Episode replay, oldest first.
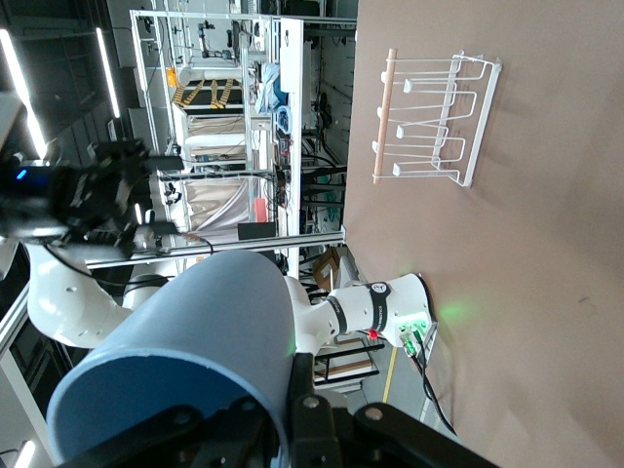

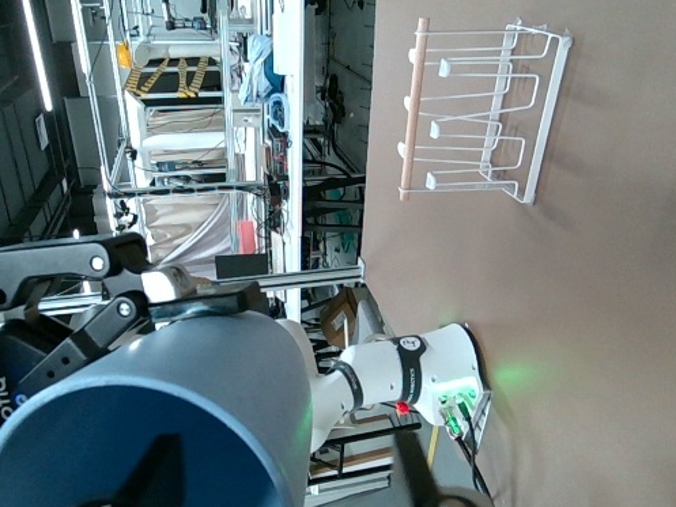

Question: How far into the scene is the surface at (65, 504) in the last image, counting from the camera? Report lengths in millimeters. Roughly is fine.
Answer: 161

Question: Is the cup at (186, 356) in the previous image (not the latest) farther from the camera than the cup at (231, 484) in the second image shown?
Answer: nope

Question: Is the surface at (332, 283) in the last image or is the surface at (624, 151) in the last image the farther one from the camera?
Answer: surface at (332, 283) in the last image

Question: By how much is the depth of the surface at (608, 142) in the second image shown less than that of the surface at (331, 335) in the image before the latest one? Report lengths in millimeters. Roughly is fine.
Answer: 199

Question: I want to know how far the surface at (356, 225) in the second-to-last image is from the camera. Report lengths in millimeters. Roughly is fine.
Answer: 1429

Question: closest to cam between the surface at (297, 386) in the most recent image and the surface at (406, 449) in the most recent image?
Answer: surface at (406, 449) in the most recent image

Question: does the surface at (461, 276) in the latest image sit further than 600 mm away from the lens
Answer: yep

